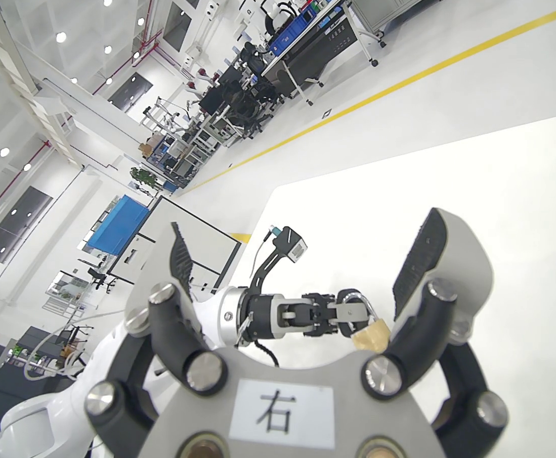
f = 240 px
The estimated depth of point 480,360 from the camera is 243 mm.
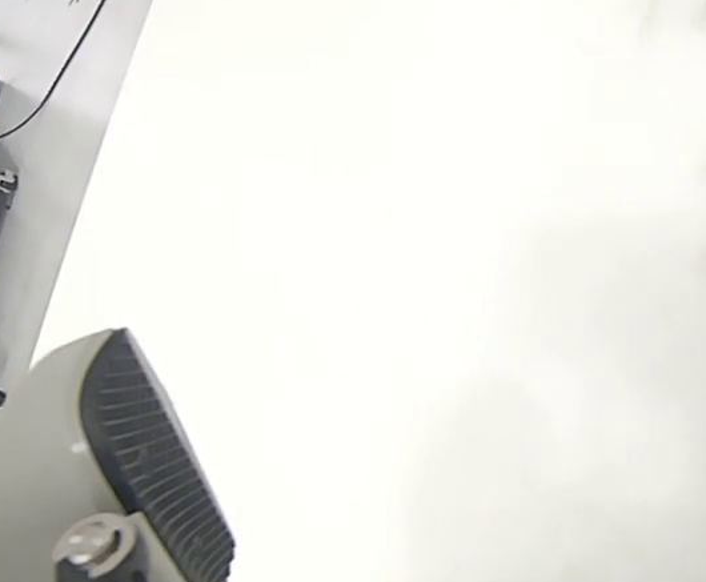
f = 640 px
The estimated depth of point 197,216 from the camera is 294 mm.
